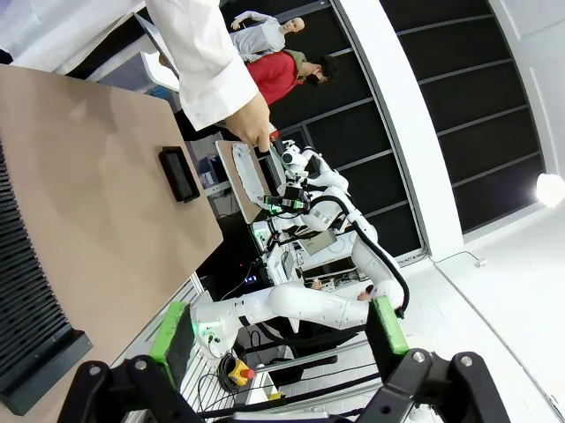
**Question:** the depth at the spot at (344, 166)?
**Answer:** 196.8 in

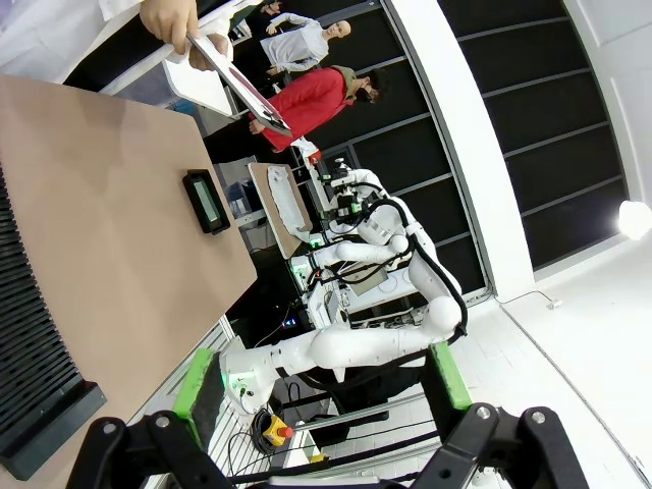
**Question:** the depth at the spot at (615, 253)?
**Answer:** 172.8 in

